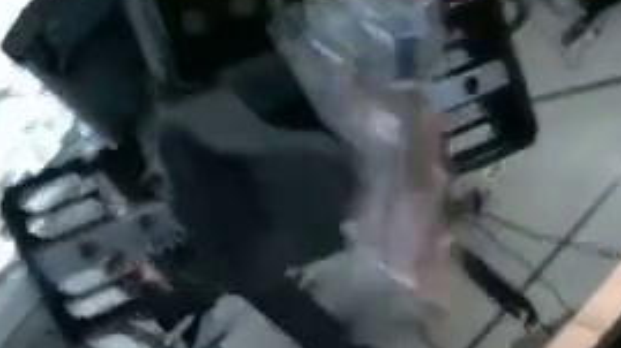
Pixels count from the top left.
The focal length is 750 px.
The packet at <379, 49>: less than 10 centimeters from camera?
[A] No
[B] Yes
A
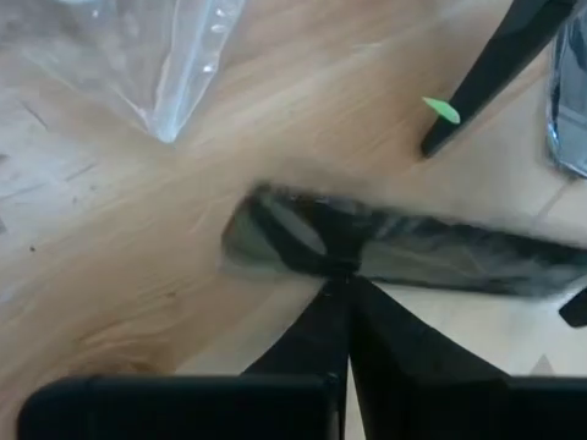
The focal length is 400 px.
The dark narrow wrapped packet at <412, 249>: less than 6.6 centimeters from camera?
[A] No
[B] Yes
A
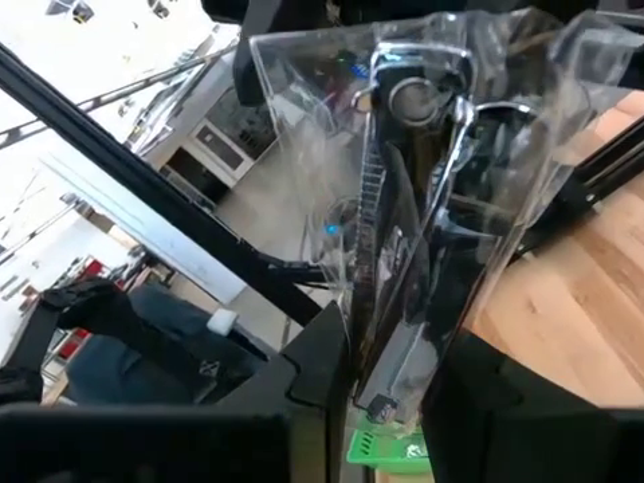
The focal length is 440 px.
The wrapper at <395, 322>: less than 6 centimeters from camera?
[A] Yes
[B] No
B
